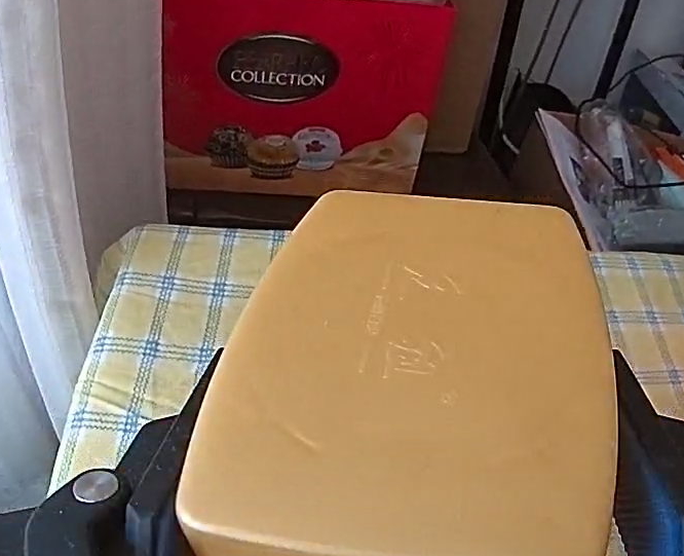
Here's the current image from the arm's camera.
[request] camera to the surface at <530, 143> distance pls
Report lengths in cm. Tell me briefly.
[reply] It's about 76.9 cm away.
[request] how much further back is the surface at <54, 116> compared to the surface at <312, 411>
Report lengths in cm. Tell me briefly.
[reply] It's 19.1 cm farther away.
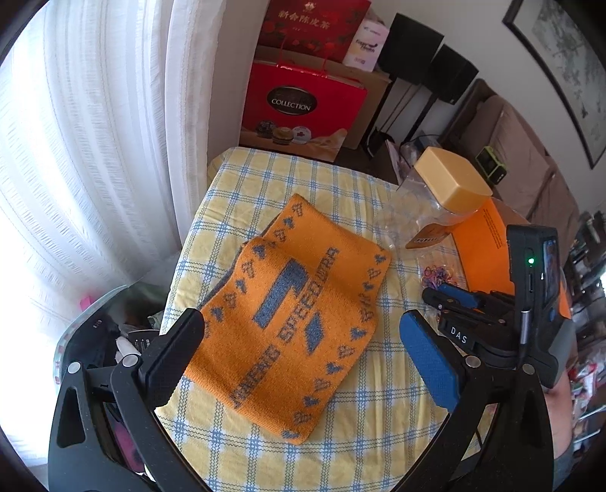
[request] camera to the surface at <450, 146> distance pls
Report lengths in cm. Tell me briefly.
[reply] It's about 84.1 cm away.
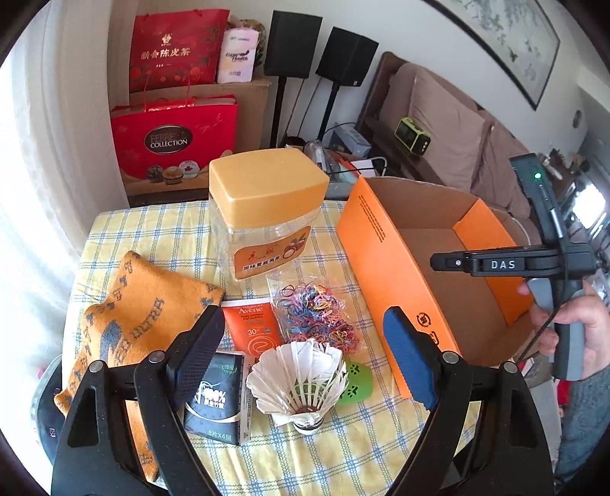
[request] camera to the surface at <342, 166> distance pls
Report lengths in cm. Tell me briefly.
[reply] It's about 71.2 cm away.
